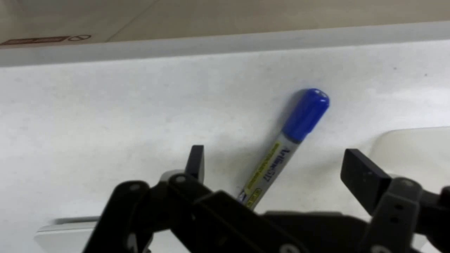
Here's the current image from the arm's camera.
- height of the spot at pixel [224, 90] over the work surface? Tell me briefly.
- Relative to the work surface, the height of the spot at pixel [224, 90] is 0.0cm.
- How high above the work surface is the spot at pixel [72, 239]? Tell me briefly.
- The spot at pixel [72, 239] is 2.2cm above the work surface.
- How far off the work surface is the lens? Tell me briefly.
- The lens's height over the work surface is 16.5cm.
